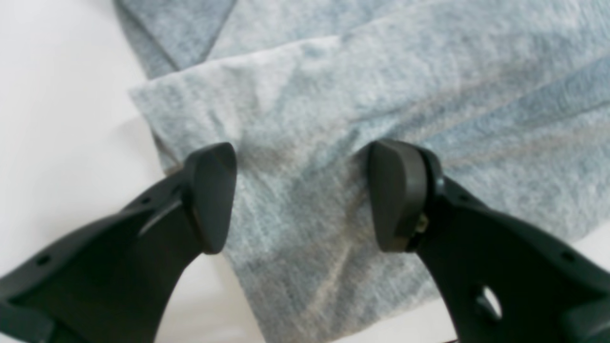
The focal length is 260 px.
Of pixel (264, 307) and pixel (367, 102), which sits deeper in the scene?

pixel (264, 307)

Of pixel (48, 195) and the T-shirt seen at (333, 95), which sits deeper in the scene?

pixel (48, 195)

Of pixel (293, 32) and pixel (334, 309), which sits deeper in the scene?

pixel (334, 309)

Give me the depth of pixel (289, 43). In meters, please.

about 0.107 m

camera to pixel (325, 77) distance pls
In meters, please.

about 0.108 m

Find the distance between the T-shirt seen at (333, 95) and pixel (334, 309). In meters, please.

about 0.105 m

